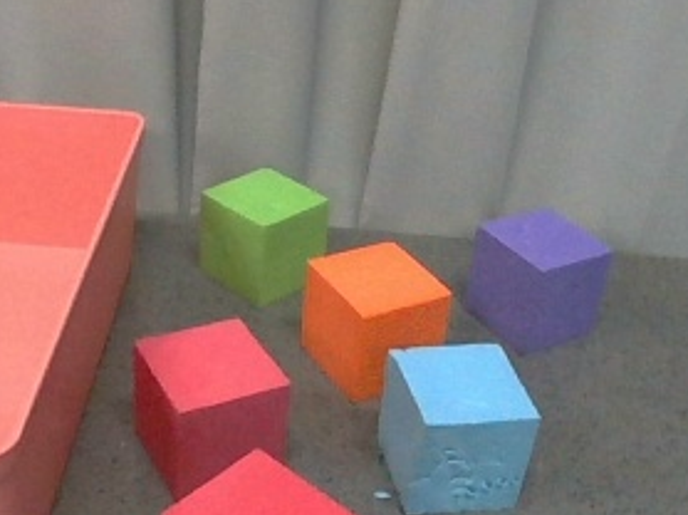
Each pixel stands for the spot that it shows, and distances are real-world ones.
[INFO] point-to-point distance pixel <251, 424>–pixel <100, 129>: 0.25 m.
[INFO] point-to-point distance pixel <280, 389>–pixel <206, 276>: 0.21 m.
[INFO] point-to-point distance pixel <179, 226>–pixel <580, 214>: 0.29 m.
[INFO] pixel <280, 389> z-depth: 0.47 m.
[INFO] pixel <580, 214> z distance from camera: 0.73 m.
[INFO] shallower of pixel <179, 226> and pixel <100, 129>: Pixel <100, 129>.
